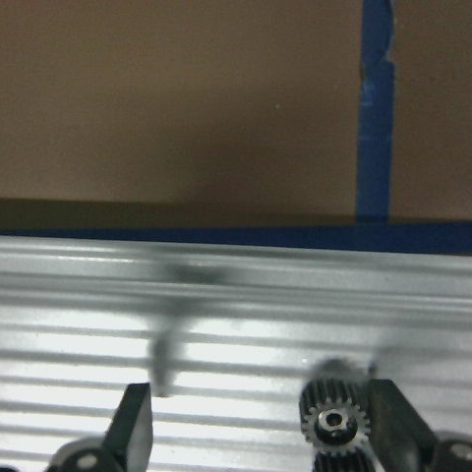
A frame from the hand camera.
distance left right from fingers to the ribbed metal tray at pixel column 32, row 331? 3.0 inches to the left, roughly.
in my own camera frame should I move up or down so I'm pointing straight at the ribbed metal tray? Direction: up.
